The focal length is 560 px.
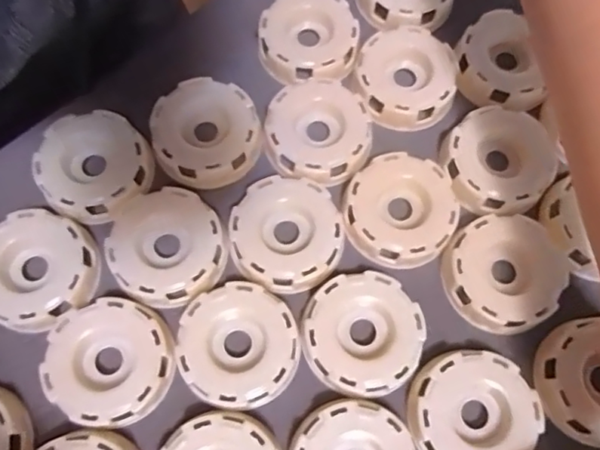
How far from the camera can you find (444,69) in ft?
1.173

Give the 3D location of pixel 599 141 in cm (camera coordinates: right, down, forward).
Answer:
(12.6, -3.5, 23.7)

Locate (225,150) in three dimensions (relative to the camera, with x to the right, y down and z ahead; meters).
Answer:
(-0.044, -0.044, 0.335)

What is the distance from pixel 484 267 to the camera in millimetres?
320

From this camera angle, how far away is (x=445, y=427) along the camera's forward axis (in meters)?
0.289

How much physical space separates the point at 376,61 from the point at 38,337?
26.1 cm

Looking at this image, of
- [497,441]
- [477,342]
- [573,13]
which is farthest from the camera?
[477,342]

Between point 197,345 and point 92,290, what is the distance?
7.4 centimetres

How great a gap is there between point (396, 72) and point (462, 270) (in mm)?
141

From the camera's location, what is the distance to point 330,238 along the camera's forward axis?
1.047 ft

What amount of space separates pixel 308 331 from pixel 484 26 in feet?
0.757

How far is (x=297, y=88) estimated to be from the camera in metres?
0.352

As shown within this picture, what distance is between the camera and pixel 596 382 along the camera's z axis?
0.306 meters

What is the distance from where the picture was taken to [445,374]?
11.72 inches

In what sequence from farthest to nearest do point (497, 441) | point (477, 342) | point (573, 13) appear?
point (477, 342) > point (497, 441) > point (573, 13)

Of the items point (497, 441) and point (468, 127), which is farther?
point (468, 127)

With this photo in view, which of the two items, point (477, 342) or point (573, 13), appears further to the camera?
point (477, 342)

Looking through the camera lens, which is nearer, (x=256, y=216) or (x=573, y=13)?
(x=573, y=13)

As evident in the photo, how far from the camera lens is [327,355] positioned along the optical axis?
298mm

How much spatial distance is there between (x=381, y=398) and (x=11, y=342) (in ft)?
0.683

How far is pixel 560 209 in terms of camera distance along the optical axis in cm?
33.2

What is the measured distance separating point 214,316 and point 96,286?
7.6 cm

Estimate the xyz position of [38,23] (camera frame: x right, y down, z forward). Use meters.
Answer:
(-0.134, -0.103, 0.289)
